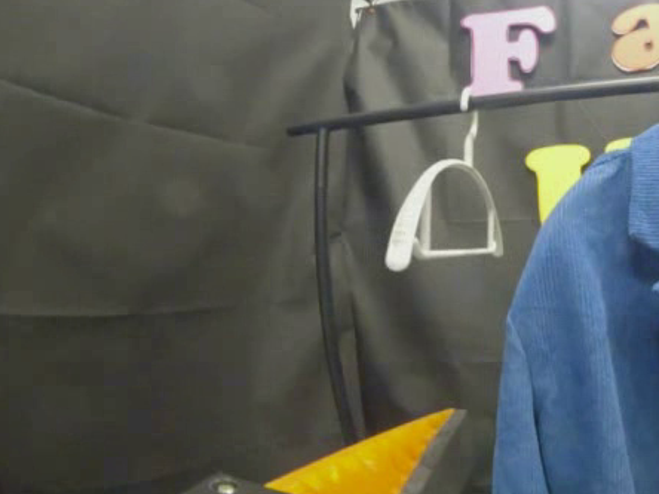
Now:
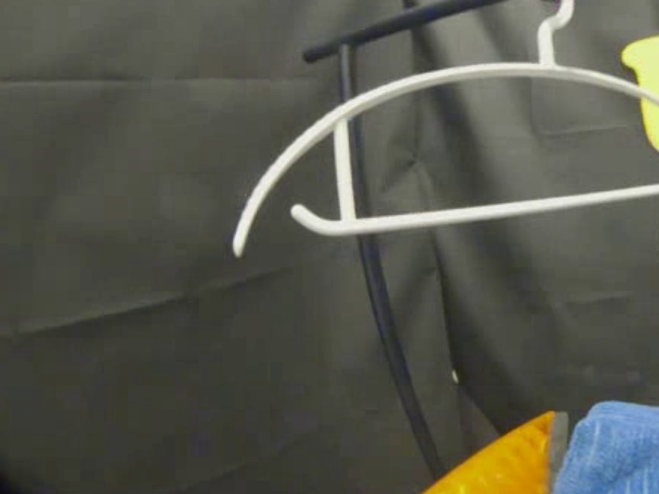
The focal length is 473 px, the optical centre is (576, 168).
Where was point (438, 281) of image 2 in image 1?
[354, 337]
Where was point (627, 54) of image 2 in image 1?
[530, 158]
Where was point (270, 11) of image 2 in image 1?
[238, 78]
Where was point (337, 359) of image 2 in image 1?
[260, 396]
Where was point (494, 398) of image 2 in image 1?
hidden
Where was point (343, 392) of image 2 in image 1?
[264, 426]
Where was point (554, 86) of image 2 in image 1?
[467, 182]
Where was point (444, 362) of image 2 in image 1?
[353, 412]
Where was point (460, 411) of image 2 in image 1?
hidden
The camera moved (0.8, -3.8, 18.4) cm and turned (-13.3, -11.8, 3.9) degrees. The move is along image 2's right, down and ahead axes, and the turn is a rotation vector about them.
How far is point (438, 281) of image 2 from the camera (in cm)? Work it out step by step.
Same point in image 1: (354, 337)
Lens distortion: too large to triangulate
Estimated depth ≈ 105.4 cm
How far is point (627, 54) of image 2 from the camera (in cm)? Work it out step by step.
Same point in image 1: (530, 158)
Lens distortion: too large to triangulate
Estimated depth ≈ 101.3 cm
